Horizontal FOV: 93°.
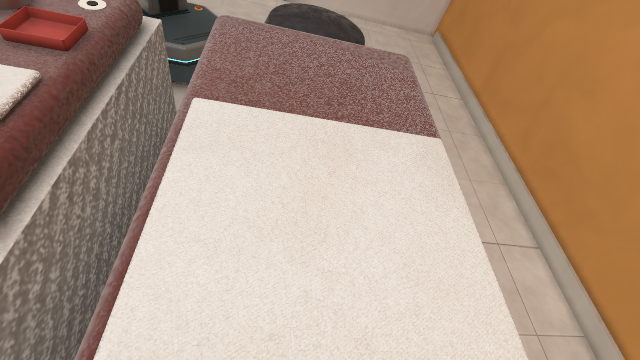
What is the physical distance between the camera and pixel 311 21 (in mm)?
1182

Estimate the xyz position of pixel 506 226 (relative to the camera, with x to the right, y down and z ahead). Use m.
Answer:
(1.074, 0.268, 1.743)

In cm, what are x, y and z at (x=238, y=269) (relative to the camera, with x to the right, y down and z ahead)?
(-13.5, 14.9, 50.2)

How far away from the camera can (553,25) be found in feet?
5.971

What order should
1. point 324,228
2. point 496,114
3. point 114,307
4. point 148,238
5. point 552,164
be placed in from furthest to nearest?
point 496,114, point 552,164, point 324,228, point 148,238, point 114,307

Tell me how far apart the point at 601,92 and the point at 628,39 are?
0.803ft

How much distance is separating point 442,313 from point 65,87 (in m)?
0.949

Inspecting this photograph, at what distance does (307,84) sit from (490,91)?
1927mm

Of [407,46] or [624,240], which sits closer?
[624,240]

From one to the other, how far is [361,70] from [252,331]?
2.875 ft

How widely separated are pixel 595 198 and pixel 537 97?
0.714 metres

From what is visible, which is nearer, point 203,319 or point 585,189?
point 203,319

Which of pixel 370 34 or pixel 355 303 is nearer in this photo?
pixel 355 303

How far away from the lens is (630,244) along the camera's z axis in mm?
1317

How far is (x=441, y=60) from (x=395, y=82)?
2.238 meters

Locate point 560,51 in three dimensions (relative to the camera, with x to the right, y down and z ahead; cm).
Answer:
(139.4, -74.5, 175.4)

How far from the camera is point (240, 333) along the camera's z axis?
446 millimetres

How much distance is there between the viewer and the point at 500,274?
1525 mm

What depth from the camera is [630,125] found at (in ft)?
4.502

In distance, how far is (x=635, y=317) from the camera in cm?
127.0

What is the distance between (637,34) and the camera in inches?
54.72

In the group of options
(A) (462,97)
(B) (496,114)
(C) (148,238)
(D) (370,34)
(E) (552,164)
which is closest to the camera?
(C) (148,238)

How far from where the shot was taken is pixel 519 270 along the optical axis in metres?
1.569
